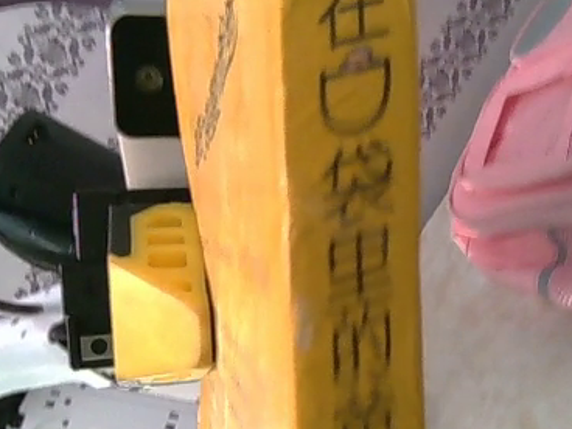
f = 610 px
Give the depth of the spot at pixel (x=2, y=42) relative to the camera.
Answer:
roughly 69cm
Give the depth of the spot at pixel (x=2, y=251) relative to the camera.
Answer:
roughly 73cm
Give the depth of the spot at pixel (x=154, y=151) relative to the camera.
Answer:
roughly 21cm
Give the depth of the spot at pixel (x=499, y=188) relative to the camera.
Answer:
roughly 45cm
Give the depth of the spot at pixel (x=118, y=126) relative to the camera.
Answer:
roughly 21cm
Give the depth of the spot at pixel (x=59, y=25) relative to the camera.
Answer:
roughly 70cm
